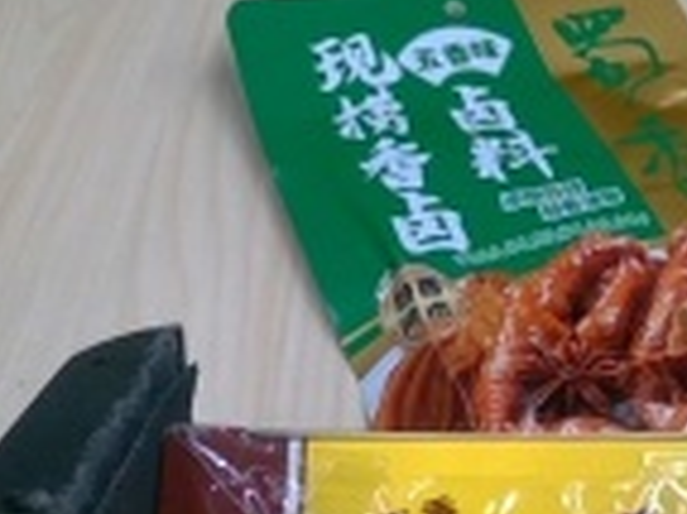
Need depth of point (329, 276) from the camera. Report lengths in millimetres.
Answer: ~307 millimetres
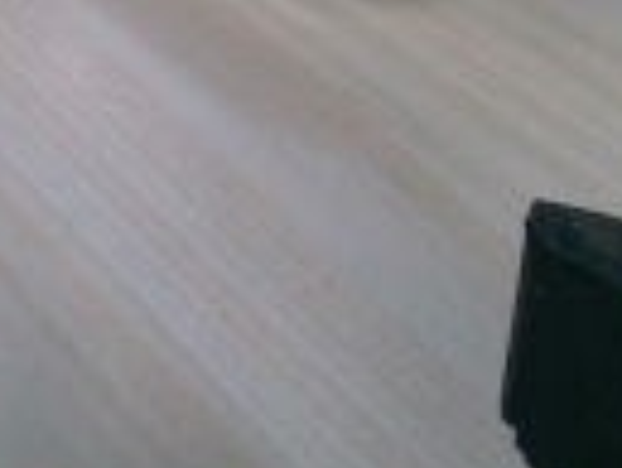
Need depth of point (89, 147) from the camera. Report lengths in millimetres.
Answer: ~163 millimetres
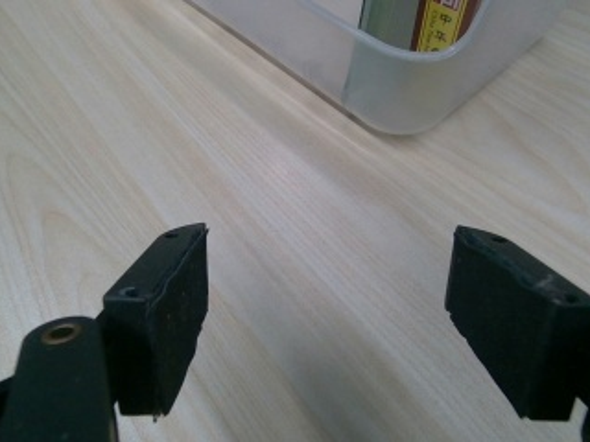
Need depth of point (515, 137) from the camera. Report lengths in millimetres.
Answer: ~184 millimetres
